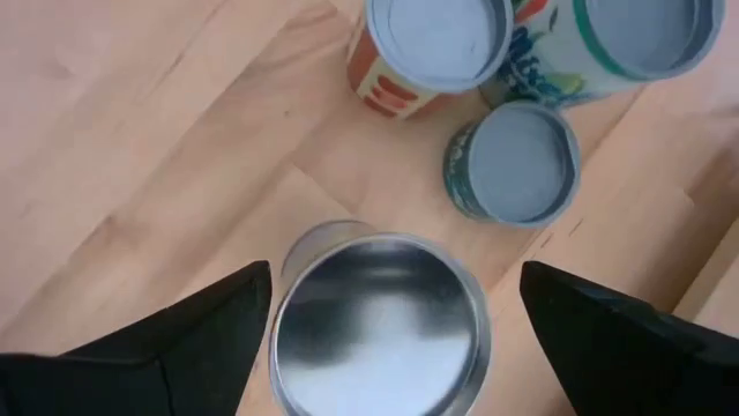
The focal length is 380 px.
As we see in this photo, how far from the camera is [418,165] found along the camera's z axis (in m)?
0.209

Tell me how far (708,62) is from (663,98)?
4.3 centimetres

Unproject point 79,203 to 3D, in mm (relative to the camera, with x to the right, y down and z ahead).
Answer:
(-137, -3, 177)

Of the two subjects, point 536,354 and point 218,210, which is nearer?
point 218,210

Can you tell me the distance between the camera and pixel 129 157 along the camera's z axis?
180 mm

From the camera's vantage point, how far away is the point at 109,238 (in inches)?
7.08

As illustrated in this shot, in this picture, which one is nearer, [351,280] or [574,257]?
[351,280]

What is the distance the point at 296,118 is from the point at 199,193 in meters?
0.062

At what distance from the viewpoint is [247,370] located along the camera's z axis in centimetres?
8.8

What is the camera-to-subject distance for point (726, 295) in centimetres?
19.9

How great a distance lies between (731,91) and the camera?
0.252m

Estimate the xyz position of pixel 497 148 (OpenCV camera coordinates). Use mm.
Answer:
(65, -31, 187)

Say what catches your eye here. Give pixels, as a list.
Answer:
- silver-topped can [378,327]

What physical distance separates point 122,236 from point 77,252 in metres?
0.021

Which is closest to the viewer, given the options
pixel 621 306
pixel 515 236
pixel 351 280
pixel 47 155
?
pixel 621 306

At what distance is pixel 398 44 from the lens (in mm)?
148

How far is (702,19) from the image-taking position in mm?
149
